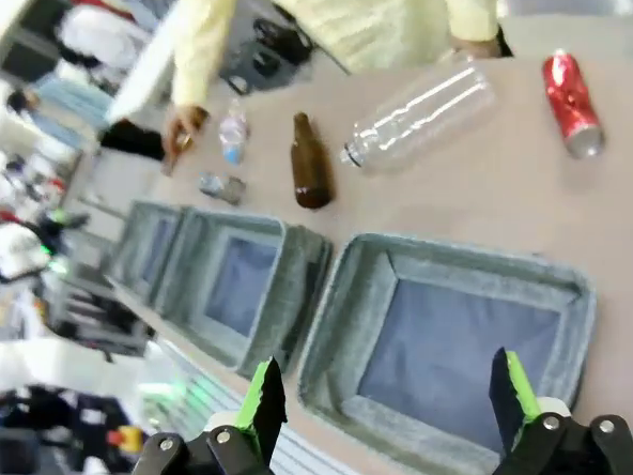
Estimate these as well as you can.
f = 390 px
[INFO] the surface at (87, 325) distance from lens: 2188 millimetres
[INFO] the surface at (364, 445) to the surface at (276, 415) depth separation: 228 millimetres
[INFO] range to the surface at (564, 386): 297 millimetres
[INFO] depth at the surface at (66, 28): 2846 millimetres
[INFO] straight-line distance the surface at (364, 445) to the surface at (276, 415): 277 millimetres
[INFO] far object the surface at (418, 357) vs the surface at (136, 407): the surface at (136, 407)
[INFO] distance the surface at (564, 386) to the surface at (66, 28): 4281 millimetres
